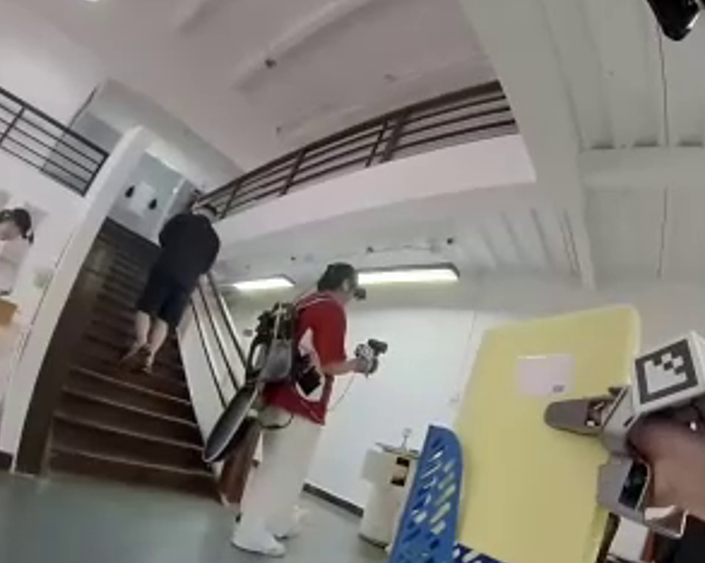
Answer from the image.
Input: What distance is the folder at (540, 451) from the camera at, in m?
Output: 0.33
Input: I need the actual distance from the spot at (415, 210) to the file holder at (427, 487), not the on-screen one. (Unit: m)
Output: 2.35
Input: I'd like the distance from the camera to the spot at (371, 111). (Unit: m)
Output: 6.08
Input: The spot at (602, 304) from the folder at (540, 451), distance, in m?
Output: 2.85
